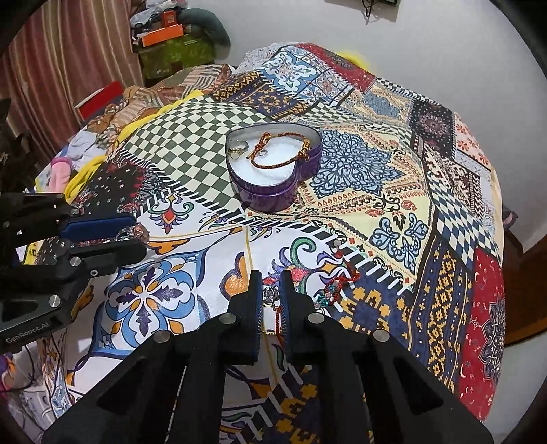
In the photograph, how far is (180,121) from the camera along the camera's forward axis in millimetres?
266

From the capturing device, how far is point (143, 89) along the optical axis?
679 mm

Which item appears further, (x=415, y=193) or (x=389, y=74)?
(x=389, y=74)

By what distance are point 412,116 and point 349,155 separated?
17.28 inches

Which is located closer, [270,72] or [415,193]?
[415,193]

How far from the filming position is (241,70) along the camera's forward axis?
0.44 meters

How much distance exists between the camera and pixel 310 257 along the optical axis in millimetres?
134

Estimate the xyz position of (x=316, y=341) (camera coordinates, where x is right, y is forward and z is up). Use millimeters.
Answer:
(18, 68, -43)

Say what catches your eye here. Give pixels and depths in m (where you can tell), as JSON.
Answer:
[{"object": "red beaded bracelet", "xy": [336, 285]}, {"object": "silver ring", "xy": [270, 294]}, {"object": "patchwork bedspread", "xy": [392, 171], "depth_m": 0.204}]

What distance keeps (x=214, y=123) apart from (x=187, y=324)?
0.27m

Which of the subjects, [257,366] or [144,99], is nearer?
[257,366]

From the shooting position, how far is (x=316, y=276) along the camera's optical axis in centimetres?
12.8

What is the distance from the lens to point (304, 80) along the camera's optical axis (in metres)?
0.39

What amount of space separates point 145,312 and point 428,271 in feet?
0.73

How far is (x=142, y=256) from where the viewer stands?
115 mm

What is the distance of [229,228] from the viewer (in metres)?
0.18

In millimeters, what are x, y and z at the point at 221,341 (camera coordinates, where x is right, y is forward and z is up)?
(-16, 67, -42)

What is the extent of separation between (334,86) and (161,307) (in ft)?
1.80
